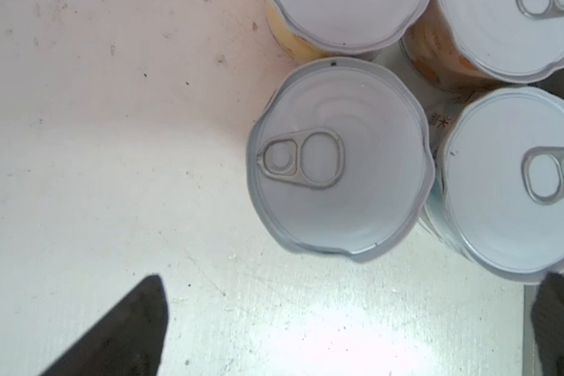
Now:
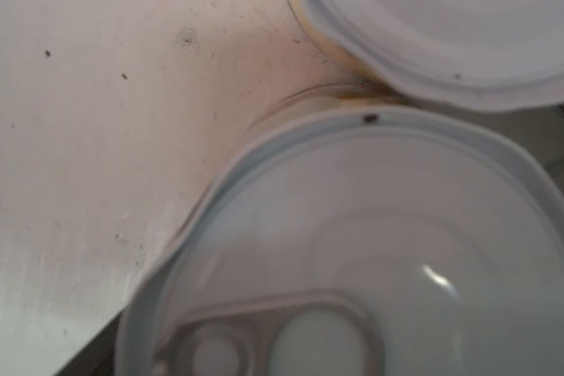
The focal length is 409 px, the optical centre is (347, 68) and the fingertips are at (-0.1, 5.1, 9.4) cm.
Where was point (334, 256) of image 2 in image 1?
[322, 115]
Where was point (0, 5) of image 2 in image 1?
[119, 52]
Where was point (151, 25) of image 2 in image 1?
[200, 55]
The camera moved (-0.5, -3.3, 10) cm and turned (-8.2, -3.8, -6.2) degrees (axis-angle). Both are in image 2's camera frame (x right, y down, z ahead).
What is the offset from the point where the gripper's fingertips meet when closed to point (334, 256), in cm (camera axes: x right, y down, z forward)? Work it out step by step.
Same point in image 1: (322, 115)
Lens distortion: small
Without the rotation = (322, 115) rotated by (8.2, 3.8, 6.2) degrees = (347, 55)
Parallax in y = 55 - 256 = -201 px
Pixels from centre = 55 - 68 = -13 px
Depth = (focal length * move down - pixels from centre * move ahead) / parallax = (409 * (-3.3) - (-13) * 10) / (-201) = (-1349.7 - (-130)) / (-201) = -1219.7 / (-201) = 6.1 cm
Right of the camera ~ -0.2 cm
Down from the camera ~ 2.6 cm
From the fingertips = (right, down, depth) - fingertips = (-0.2, 2.6, 6.1) - (-0.1, 5.1, 9.4) = (-0.1, -2.5, -3.3) cm
If I closed now, would that point be between the fingertips? no
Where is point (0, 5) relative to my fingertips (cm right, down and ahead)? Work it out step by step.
Same point in image 1: (119, 52)
Lens distortion: small
Without the rotation = (119, 52) rotated by (8.2, 3.8, 6.2) degrees = (155, -29)
Parallax in x = 155 - 0 = 155 px
Pixels from centre = 155 - 347 = -192 px
Depth = (focal length * move right - pixels from centre * move ahead) / parallax = (409 * (-0.5) - (-192) * 10) / 155 = (-204.5 - (-1920)) / 155 = 1715.5 / 155 = 11.1 cm
Right of the camera = (x - centre x) * depth / focal length = (0 - 347) * 11.1 / 409 = -9.4 cm
Down from the camera = (y - centre y) * depth / focal length = (5 - 68) * 11.1 / 409 = -1.7 cm
From the fingertips = (right, down, depth) - fingertips = (-9.4, -1.7, 11.1) - (-0.1, 5.1, 9.4) = (-9.3, -6.8, 1.7) cm
If I closed now, would that point be between the fingertips? no
